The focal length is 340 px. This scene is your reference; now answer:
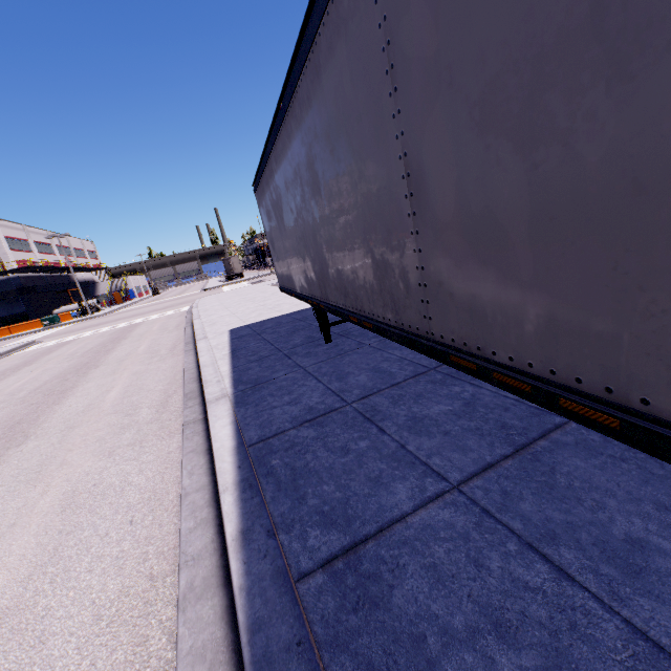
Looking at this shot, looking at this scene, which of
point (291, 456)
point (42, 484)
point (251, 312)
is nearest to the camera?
point (291, 456)

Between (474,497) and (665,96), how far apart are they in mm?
2232

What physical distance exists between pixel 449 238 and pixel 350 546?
6.56 feet

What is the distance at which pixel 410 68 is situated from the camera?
1.84 metres

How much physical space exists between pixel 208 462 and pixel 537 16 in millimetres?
4265

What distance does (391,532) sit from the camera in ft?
7.13

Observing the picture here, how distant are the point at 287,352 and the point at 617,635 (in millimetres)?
5729

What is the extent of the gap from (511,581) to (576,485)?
86 cm

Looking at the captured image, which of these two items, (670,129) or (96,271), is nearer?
(670,129)

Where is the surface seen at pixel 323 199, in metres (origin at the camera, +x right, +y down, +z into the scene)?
(-0.14, -1.55, 3.83)

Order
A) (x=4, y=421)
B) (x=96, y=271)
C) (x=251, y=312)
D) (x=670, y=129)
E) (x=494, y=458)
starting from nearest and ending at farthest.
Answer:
(x=670, y=129) → (x=494, y=458) → (x=4, y=421) → (x=251, y=312) → (x=96, y=271)

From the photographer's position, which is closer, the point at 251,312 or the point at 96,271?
the point at 251,312

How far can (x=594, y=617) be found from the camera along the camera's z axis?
1.51 meters

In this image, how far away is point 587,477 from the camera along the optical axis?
7.36ft

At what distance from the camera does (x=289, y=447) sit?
3.39m

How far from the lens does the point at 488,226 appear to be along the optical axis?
1.64 meters

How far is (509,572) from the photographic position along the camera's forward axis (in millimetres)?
1774

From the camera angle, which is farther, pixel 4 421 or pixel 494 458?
pixel 4 421

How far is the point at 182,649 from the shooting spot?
1957 mm

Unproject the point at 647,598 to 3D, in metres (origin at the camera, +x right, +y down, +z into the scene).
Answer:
(1.43, 1.20, 1.54)

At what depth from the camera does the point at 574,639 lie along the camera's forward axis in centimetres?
146

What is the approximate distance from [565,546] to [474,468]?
2.48 feet

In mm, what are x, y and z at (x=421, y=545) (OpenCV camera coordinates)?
(525, 1275, 2035)
